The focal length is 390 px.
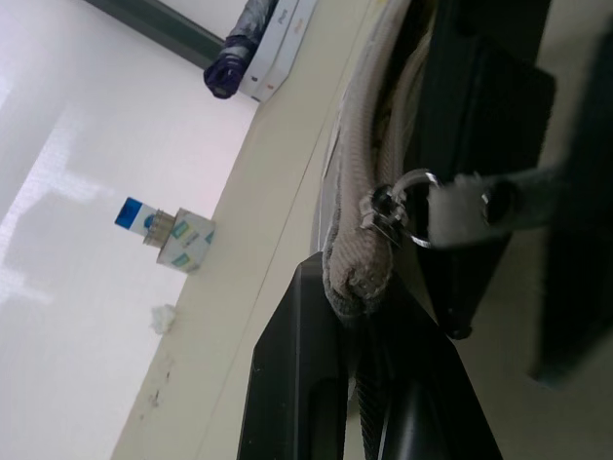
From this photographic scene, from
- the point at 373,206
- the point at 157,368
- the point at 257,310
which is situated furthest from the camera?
the point at 157,368

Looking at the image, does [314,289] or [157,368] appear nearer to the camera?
[314,289]

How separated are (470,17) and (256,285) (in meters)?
0.276

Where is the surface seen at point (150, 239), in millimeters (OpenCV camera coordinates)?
(-224, 13, 552)

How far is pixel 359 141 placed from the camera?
0.242 feet

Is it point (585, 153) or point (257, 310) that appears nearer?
point (585, 153)

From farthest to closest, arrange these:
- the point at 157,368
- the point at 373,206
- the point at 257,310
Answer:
the point at 157,368 > the point at 257,310 > the point at 373,206

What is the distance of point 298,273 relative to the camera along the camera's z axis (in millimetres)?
76

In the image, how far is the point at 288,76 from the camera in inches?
21.96

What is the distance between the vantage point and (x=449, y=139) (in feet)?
0.210

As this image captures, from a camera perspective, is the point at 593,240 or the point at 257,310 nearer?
the point at 593,240

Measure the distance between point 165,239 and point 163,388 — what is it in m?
0.203

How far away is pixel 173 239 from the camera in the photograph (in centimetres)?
55.5

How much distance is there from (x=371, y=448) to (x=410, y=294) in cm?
2.7

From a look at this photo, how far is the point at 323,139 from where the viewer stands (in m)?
0.319

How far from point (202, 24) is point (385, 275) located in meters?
1.051

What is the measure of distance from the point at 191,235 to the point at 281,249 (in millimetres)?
296

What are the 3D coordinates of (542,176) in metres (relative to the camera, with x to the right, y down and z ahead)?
(0.038, -0.009, 0.062)

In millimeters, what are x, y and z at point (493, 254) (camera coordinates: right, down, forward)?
(35, 5, 71)

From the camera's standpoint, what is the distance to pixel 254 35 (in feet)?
1.886

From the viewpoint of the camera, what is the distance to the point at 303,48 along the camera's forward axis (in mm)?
543

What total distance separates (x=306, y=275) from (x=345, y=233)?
0.014 metres

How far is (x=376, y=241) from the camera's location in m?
0.064
